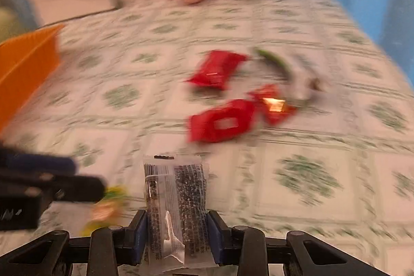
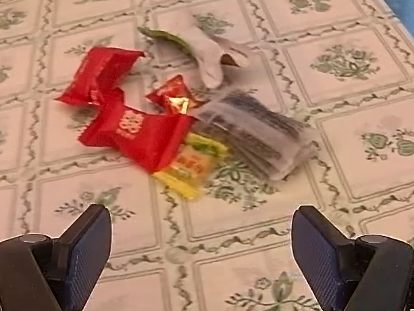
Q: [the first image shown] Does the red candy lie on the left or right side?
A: right
